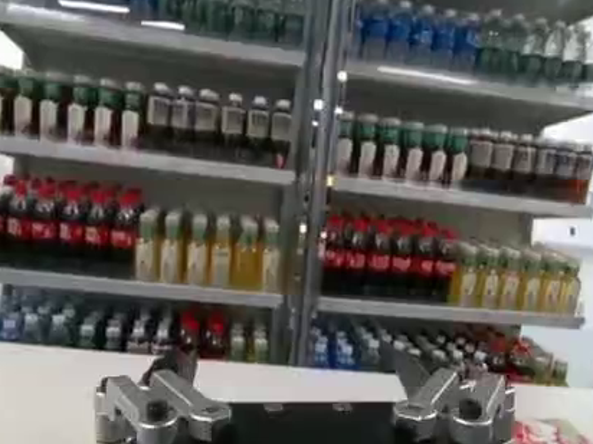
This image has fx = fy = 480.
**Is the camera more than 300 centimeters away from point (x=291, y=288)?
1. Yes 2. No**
2.

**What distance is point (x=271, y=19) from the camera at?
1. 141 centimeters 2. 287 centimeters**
1.

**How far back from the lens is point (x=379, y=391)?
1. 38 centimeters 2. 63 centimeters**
2.

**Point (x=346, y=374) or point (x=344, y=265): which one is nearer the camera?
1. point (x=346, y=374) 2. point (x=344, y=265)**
1.

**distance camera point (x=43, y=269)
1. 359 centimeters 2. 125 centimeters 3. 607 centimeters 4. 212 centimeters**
2.

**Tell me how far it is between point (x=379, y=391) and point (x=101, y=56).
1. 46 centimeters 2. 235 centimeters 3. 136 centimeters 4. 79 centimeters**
3.

